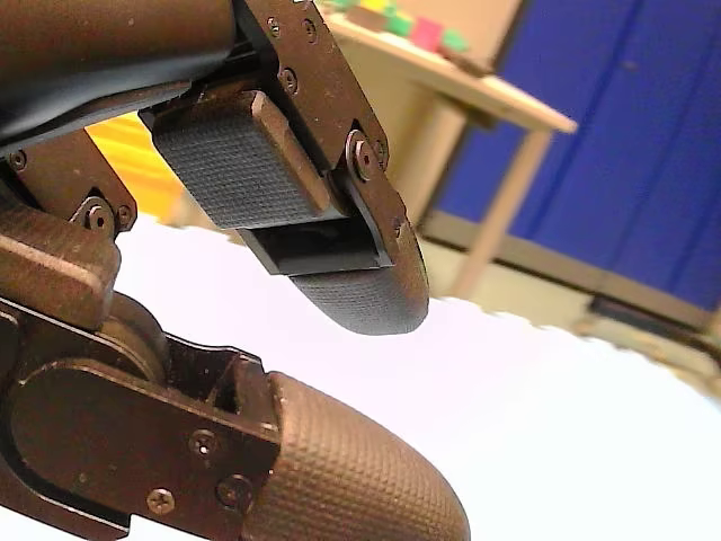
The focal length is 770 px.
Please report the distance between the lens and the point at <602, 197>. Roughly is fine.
124 in.
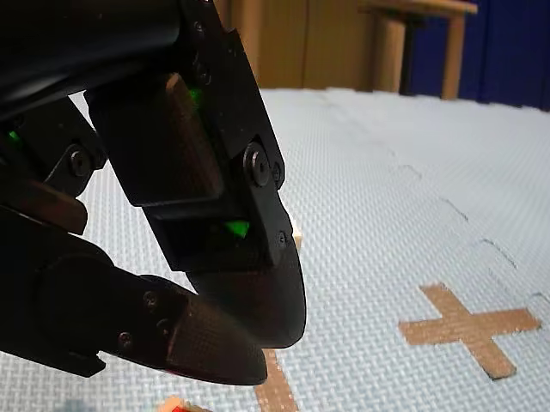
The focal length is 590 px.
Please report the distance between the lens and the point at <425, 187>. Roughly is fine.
14 in.
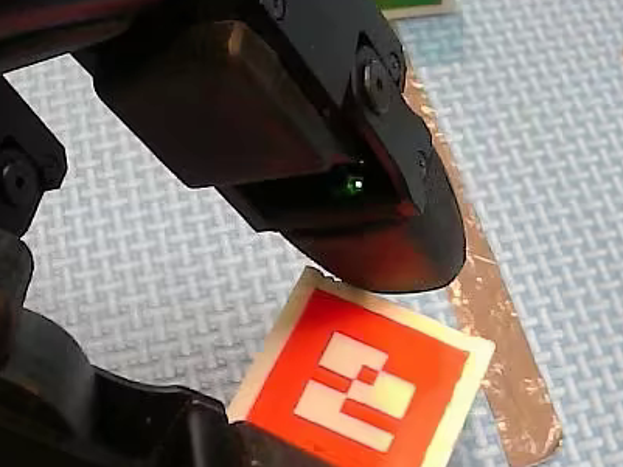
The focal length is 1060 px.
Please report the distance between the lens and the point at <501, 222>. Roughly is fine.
8 in.
